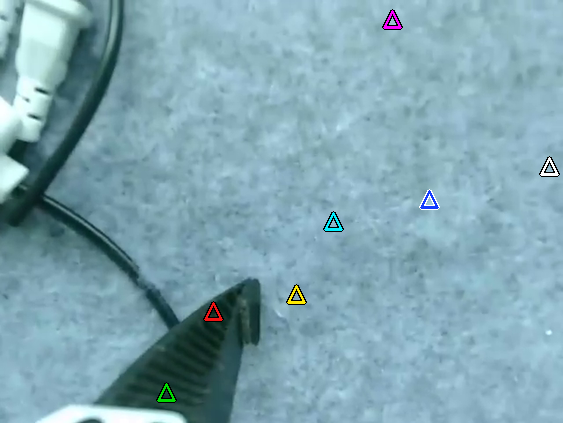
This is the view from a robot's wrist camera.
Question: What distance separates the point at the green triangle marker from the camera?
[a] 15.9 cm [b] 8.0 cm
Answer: [b] 8.0 cm

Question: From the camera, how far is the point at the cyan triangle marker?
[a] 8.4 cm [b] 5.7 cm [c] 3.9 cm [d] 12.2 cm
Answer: [d] 12.2 cm

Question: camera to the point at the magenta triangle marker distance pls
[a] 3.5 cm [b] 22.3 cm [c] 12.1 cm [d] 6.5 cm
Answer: [c] 12.1 cm

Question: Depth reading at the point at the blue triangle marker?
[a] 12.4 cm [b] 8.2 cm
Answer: [a] 12.4 cm

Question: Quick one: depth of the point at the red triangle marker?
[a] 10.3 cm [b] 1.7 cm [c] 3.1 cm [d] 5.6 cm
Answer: [a] 10.3 cm

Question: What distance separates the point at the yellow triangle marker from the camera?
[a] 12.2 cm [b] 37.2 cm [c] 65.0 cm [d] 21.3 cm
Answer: [a] 12.2 cm

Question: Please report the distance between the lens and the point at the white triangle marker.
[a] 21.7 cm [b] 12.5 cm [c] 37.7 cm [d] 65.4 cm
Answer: [b] 12.5 cm

